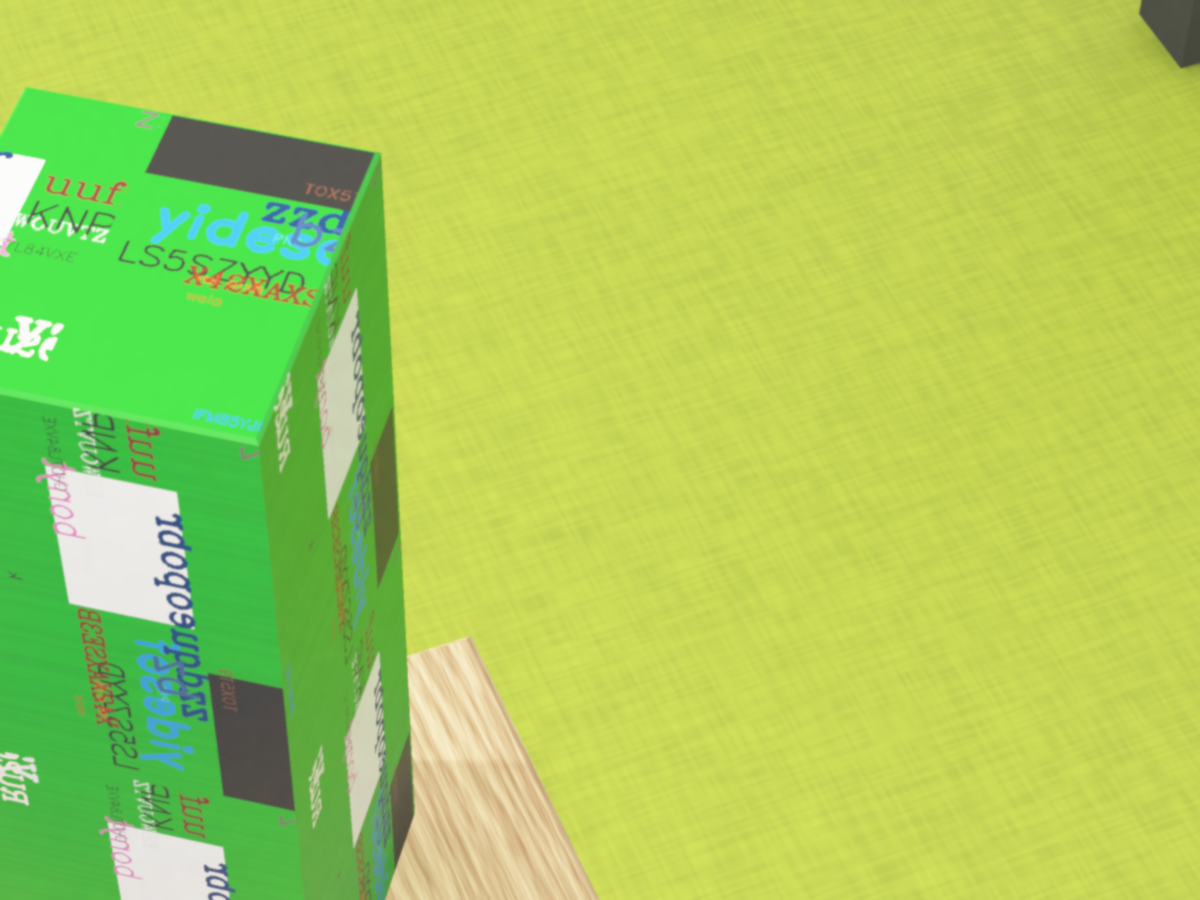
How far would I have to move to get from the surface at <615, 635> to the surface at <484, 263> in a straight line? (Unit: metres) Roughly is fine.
0.3 meters

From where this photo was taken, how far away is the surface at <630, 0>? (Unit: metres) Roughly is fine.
2.2 meters

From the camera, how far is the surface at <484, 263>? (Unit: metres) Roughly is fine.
2.0 meters

